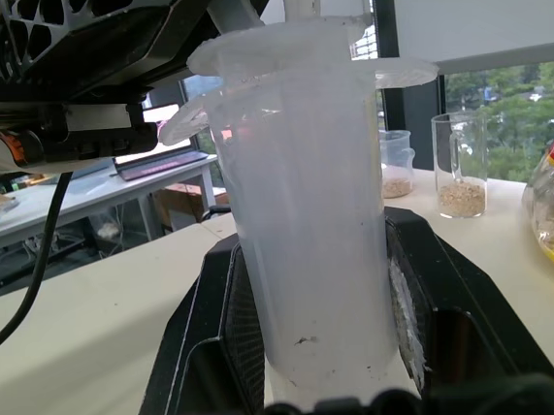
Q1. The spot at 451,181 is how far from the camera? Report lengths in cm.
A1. 46.9 cm

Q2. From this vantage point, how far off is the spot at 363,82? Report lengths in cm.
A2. 7.1 cm

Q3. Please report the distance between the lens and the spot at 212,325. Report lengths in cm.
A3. 6.3 cm

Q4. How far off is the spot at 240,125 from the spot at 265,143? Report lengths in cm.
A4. 0.6 cm

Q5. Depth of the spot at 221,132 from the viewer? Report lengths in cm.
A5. 7.5 cm

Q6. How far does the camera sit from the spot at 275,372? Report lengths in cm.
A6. 8.8 cm

